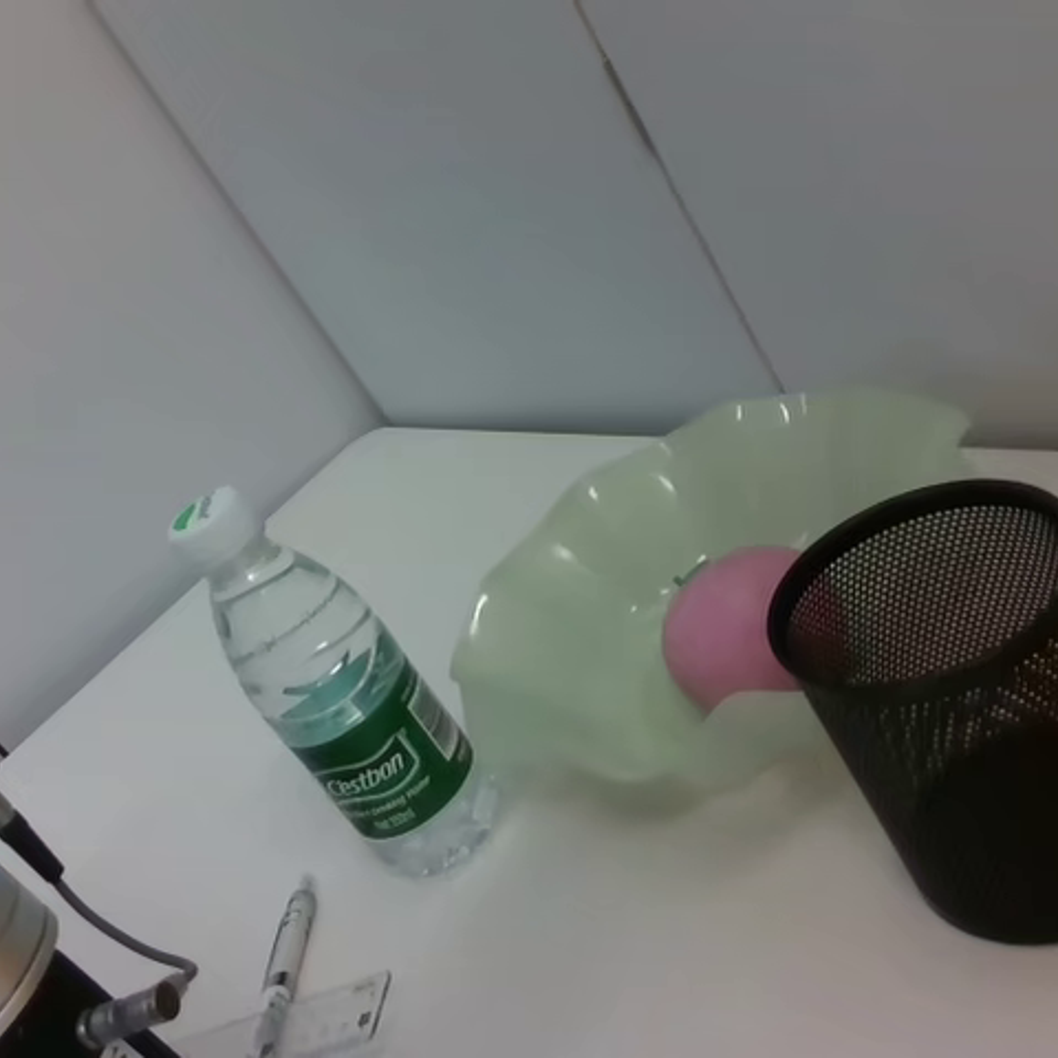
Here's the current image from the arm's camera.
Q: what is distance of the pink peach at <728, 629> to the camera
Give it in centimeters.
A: That's 47.6 cm.
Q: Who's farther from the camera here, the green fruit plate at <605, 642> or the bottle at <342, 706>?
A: The farther one is the green fruit plate.
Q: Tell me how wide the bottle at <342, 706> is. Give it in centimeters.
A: My estimate is 5.9 cm.
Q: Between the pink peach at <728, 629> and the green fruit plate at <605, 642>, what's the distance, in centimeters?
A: roughly 10.8 cm
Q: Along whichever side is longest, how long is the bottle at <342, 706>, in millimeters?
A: 181 mm end to end.
